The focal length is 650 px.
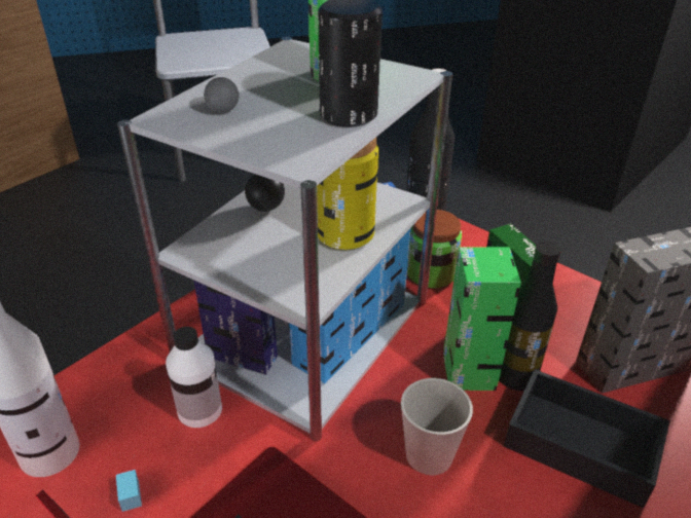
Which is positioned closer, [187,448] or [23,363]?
[23,363]

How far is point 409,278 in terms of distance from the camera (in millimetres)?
1120

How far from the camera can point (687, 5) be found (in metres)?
2.10

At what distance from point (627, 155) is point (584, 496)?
178.9 centimetres

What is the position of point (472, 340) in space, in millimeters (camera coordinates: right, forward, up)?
(168, 872, -108)

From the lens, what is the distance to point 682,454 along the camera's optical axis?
855 millimetres

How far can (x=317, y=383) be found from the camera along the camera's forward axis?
79.2cm

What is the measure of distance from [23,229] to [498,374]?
79.43 inches

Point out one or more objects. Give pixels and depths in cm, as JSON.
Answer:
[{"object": "bottle", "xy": [193, 379], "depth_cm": 81.8}, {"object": "can", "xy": [349, 61], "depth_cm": 67.0}, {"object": "ball", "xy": [263, 193], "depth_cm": 89.2}]

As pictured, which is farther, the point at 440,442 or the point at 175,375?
the point at 175,375

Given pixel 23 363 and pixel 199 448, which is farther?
pixel 199 448

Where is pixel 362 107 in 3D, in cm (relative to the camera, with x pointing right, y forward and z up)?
(1.8, 70.5, 16.4)

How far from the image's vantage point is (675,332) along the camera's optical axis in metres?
0.90

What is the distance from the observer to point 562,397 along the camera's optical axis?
0.90 metres

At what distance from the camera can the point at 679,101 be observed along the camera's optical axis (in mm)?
2548

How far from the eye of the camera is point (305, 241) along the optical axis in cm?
66.0

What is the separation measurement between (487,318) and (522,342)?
0.07 meters

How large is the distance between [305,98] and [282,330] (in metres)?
0.39
